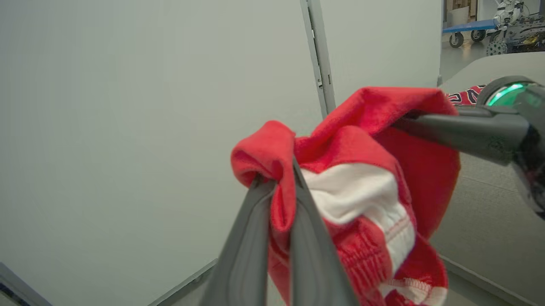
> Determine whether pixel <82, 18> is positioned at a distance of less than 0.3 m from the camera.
nope
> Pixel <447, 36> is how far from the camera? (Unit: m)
It's 2.739 m away.
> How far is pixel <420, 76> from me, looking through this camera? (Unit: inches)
41.9 in from the camera.
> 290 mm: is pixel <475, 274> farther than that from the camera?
yep
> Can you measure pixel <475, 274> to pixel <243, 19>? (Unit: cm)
Straight line: 76.7 cm.
